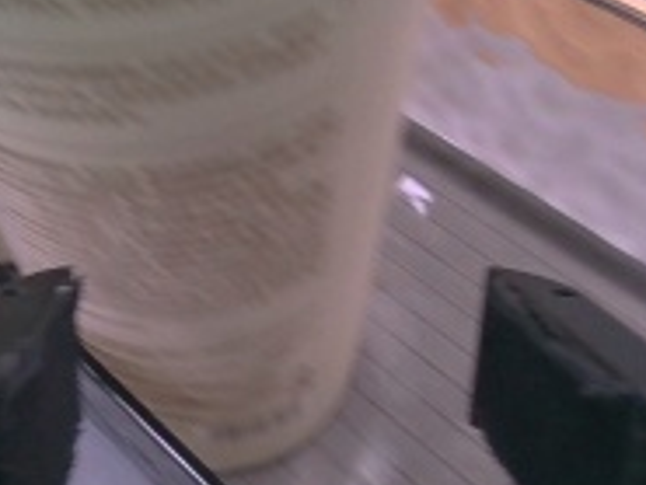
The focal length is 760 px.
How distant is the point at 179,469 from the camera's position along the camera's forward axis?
0.134m

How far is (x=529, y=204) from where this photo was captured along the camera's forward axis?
0.255 metres

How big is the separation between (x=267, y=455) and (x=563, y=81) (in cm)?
13.0

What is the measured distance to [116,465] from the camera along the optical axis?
20.1 cm

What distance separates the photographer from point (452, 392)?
21.8 cm

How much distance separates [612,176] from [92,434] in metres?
0.166

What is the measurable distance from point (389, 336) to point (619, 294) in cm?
6.9

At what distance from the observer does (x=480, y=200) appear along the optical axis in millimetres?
255

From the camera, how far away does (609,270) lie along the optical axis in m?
0.242

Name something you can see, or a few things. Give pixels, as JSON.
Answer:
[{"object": "green bottle", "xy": [172, 106]}]

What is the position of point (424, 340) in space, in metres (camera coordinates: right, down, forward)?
(0.029, 0.029, 0.227)

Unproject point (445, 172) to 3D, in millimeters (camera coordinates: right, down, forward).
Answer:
(39, -23, 261)

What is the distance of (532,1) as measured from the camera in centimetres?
21.1

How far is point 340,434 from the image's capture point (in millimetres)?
210
